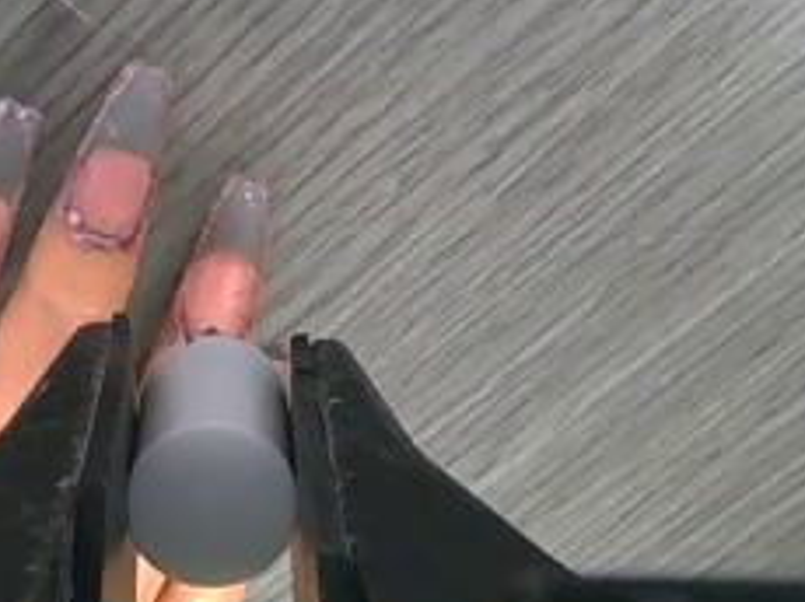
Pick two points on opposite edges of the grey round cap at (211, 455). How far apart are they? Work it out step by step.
Physical size ≈ 2.4 cm
Opposite edges: (211, 337), (211, 582)
Size in pixels = 582 − 337 = 245 px
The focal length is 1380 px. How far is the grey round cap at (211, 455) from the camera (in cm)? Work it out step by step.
Depth = focal length × physical size / size in pixels = 1380 × 2.4 / 245 = 13.5 cm
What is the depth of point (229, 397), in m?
0.13
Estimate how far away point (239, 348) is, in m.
0.14
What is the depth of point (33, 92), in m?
0.19
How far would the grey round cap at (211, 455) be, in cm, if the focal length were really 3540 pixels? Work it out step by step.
Depth = focal length × physical size / size in pixels = 3540 × 2.4 / 245 = 34.7 cm
